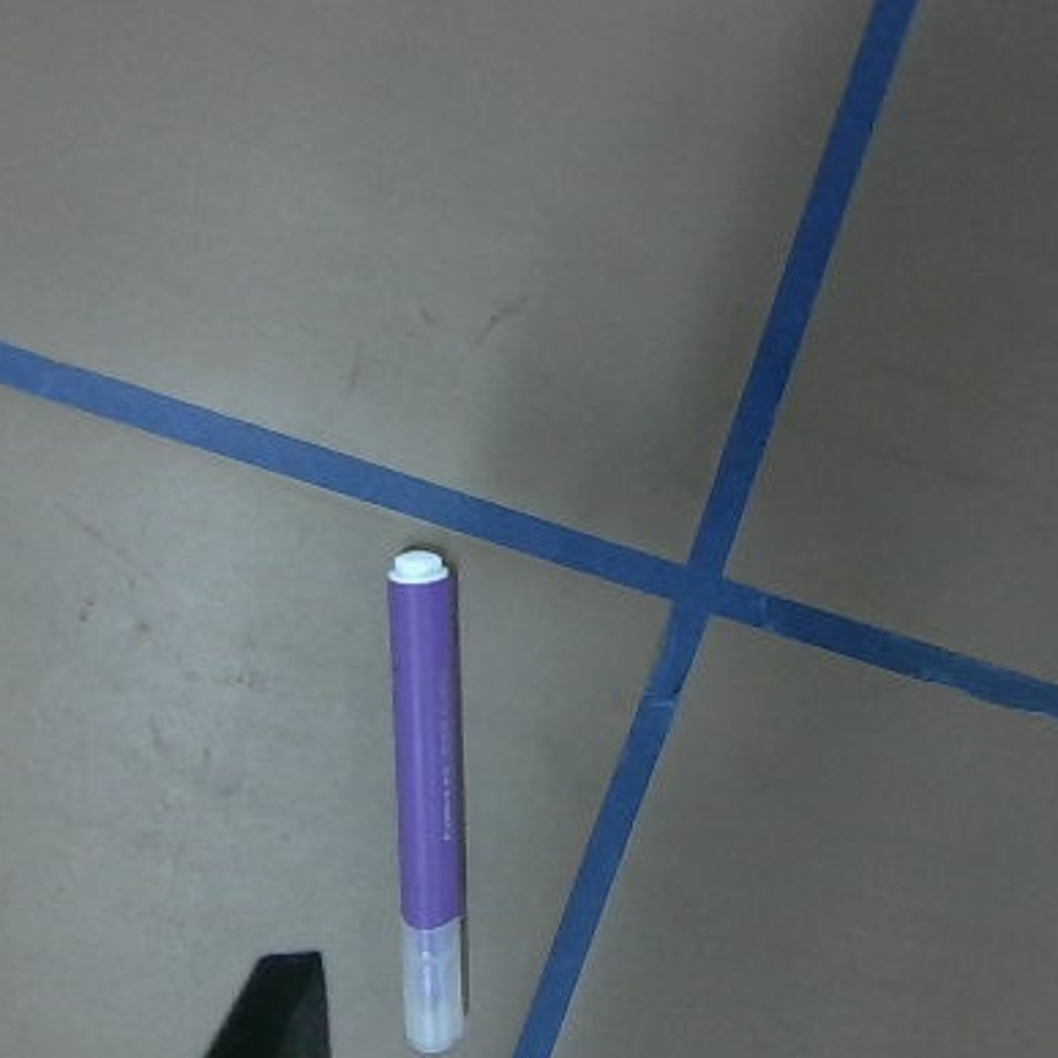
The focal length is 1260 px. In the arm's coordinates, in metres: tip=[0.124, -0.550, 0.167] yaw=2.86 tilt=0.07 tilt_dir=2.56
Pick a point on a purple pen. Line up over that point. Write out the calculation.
Purple pen: pixel (421, 590)
Where the gripper would land: (612, 650)
Error right in the picture ≈ -0.049 m
Error up in the picture ≈ 0.020 m
Picture right, in the arm's axes = (cos(yaw), sin(yaw)) = (cos(2.86), sin(2.86)) = (-0.961, 0.278)
Picture up, in the arm's axes = (-sin(yaw), cos(yaw)) = (-0.278, -0.961)
Move = error right · picture right + error up · picture up = -0.049 · (-0.961, 0.278) + 0.020 · (-0.278, -0.961) = (0.042, -0.033) m
Target = tip + move = (0.124, -0.550) + (0.042, -0.033) = (0.166, -0.583) m
Distance to move = √(0.042² + (-0.033)²) = 0.053 m
Lined up before the move (within 0.02 m)? 0.053 ≥ 0.02, so no
